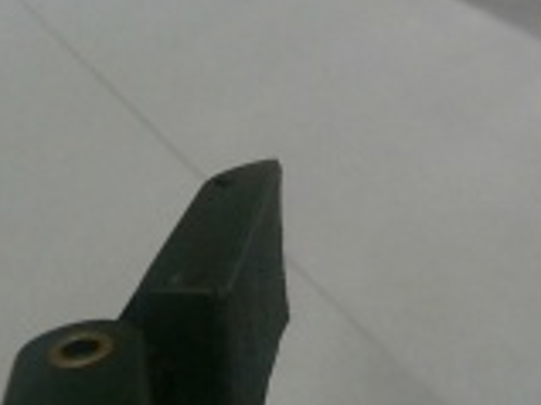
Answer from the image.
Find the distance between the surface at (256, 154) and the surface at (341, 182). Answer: 2.9 centimeters
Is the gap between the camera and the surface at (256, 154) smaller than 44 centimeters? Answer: yep
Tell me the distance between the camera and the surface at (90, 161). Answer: 23.6 centimeters
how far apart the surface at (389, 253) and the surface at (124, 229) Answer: 7.6 centimeters
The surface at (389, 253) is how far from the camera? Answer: 18.8 centimeters
